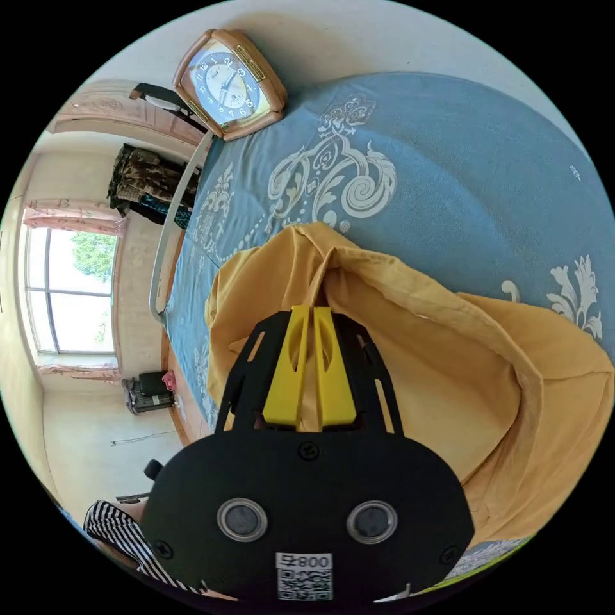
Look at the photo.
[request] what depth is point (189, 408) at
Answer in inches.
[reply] About 93.3 in.
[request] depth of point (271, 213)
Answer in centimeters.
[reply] About 31.4 cm.
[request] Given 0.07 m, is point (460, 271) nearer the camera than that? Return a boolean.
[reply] False
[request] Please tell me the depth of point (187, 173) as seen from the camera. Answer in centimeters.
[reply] About 51.4 cm.
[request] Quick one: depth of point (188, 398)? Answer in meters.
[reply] About 2.386 m.
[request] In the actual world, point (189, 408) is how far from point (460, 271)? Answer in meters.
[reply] About 3.495 m.
